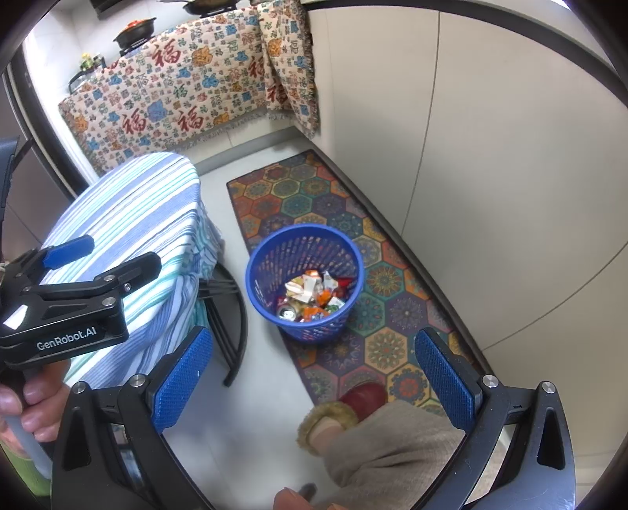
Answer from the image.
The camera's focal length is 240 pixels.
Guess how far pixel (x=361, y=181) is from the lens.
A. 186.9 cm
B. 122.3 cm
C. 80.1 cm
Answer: C. 80.1 cm
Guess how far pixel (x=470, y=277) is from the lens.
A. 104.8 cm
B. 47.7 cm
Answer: B. 47.7 cm
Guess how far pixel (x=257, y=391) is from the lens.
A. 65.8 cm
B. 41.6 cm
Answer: A. 65.8 cm
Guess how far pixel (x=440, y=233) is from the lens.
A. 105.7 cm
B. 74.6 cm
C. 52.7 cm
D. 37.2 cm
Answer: C. 52.7 cm
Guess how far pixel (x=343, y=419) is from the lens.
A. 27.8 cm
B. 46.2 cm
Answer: B. 46.2 cm
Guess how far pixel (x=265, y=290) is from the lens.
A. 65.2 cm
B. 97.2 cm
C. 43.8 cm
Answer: A. 65.2 cm
